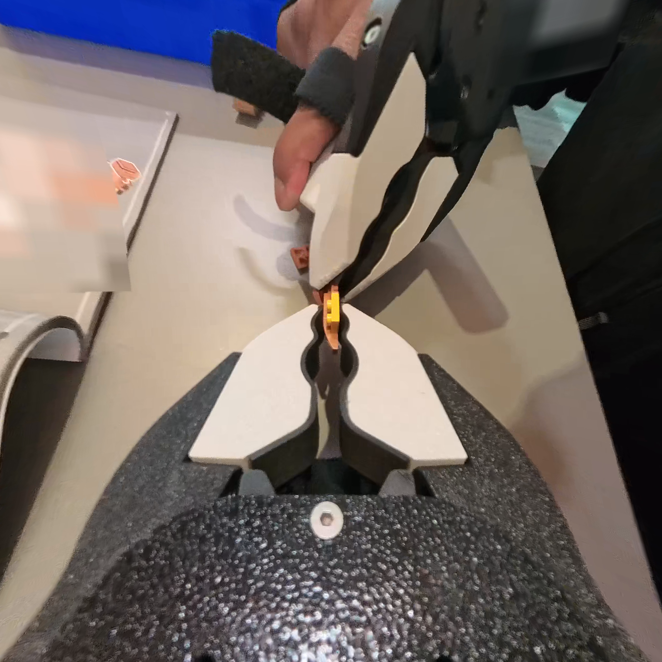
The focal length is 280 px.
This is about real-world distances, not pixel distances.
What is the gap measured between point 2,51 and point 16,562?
0.332 m

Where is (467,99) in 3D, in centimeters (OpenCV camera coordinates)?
(6.0, -10.2, 12.3)

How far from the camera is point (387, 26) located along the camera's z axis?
91mm

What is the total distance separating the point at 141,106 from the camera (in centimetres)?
20.8

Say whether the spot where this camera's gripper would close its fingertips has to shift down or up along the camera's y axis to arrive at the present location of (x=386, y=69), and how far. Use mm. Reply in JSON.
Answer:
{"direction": "up", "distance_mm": 81}

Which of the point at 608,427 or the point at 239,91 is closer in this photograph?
the point at 239,91

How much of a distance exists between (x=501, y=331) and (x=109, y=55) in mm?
375

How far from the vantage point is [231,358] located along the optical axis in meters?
0.092

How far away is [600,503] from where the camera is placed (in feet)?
0.540

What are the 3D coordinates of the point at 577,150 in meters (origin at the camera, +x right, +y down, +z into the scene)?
(0.208, -0.153, 0.235)

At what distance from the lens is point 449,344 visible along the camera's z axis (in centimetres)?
18.6

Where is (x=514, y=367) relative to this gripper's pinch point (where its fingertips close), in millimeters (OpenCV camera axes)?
(126, 36, 46)

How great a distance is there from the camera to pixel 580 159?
230 mm

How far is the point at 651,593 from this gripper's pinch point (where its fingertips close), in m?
0.233

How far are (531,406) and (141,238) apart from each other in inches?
10.56

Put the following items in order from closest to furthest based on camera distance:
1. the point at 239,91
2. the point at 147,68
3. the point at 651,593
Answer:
the point at 239,91, the point at 651,593, the point at 147,68

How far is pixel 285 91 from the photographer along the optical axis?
0.128 metres

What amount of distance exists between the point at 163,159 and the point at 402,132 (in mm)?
175

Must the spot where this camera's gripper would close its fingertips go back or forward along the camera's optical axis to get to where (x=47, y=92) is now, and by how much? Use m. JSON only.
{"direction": "forward", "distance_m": 0.052}

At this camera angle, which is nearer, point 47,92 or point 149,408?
point 149,408

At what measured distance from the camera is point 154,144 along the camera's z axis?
19.6 cm

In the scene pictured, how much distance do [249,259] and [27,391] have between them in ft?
0.414

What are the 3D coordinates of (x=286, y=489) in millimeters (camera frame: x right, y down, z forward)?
(-22, 77, 136)

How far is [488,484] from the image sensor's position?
2.30 inches

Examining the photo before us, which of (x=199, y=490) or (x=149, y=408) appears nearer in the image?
(x=199, y=490)

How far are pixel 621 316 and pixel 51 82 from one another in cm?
43.5

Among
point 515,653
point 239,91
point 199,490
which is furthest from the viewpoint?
point 239,91
